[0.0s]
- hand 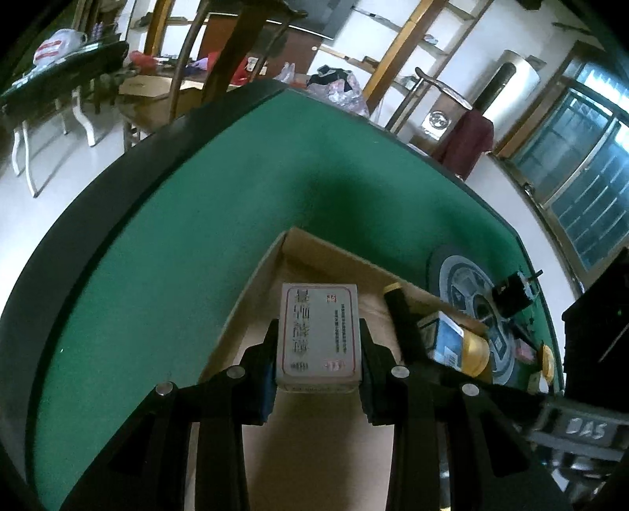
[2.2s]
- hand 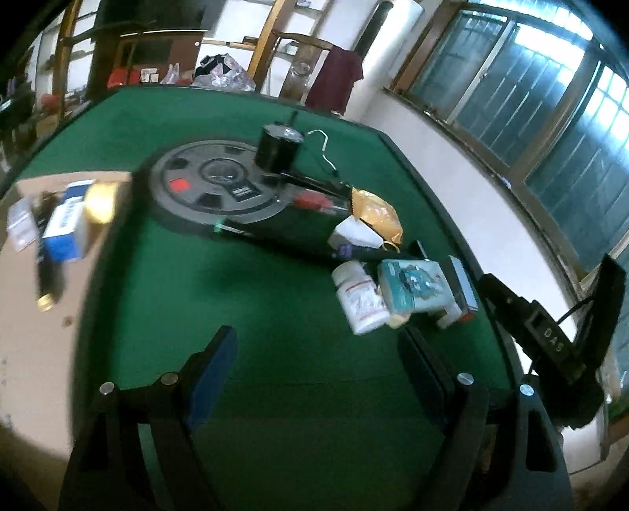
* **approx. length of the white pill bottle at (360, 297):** 6.5 cm.
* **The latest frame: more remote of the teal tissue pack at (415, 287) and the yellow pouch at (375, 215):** The yellow pouch.
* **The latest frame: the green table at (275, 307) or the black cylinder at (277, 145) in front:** The green table.
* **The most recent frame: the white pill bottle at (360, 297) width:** 3.5 cm.
